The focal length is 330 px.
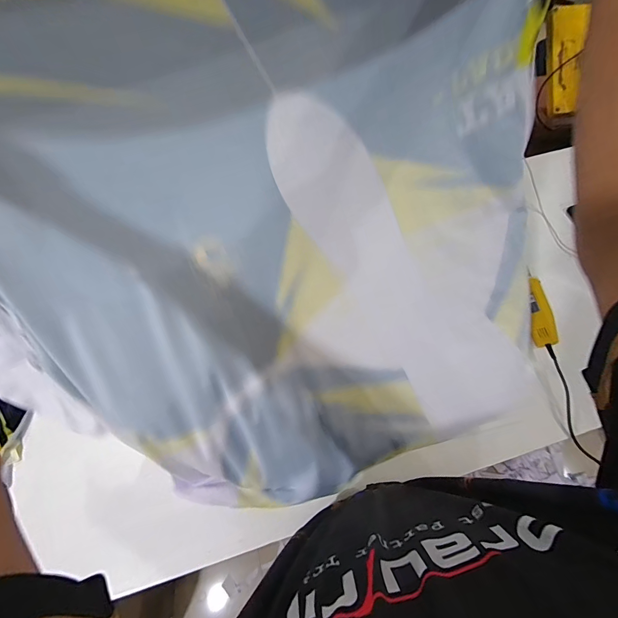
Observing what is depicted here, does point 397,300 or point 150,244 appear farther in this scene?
point 397,300

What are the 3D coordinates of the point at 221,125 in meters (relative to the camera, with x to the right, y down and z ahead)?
(-0.104, -0.218, 0.387)

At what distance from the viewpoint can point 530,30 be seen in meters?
0.36

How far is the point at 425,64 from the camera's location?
395 mm

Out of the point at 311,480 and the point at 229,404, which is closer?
the point at 229,404

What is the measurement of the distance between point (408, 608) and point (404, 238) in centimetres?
43.6

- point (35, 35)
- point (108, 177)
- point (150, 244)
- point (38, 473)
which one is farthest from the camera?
point (38, 473)

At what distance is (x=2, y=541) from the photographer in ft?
0.64

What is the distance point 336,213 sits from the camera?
0.48 meters

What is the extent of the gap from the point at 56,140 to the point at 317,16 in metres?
0.31

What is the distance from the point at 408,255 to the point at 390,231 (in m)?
0.05

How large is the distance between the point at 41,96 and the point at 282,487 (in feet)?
2.15

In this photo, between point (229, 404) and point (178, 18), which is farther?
point (229, 404)

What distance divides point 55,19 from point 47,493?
0.76 metres

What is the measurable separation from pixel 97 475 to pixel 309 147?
0.75 metres

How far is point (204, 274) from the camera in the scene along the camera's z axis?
18.44 inches

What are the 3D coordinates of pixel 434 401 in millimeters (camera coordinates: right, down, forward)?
(222, 162, 571)

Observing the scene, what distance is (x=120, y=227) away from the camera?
41.9 centimetres

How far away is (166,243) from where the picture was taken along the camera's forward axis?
1.447ft

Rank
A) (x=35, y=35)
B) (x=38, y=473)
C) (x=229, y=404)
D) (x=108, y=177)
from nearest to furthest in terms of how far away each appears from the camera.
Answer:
(x=35, y=35) → (x=108, y=177) → (x=229, y=404) → (x=38, y=473)

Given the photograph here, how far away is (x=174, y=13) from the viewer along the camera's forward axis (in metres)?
0.31

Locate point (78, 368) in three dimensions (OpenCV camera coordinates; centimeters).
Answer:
(-32.2, 8.3, 46.7)

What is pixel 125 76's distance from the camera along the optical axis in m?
0.33
